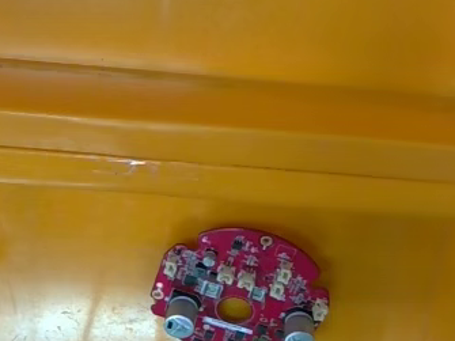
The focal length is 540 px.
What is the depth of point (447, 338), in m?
0.28
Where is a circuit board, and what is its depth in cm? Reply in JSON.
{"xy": [269, 280], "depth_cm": 27.5}
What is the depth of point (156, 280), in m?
0.28
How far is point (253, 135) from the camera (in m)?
0.20
